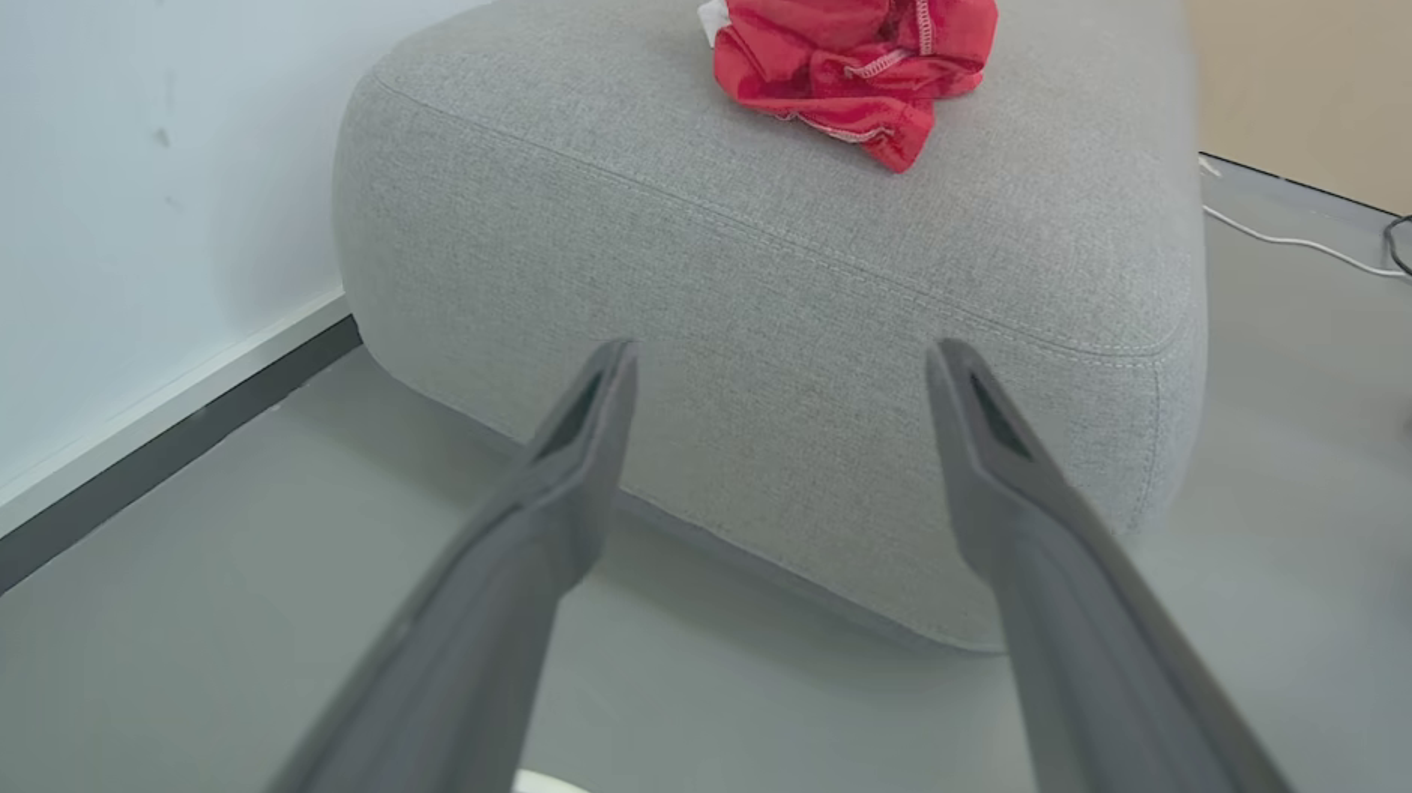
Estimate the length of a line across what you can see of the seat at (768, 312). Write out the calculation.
Actual span ≈ 55.5 cm
Edge pixels: (383, 368), (1205, 249)
Apparent span = √((1205 − 383)² + (368 − 249)²) = 831 px
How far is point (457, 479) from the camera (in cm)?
60.6
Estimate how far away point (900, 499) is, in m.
0.401
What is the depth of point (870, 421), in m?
0.388
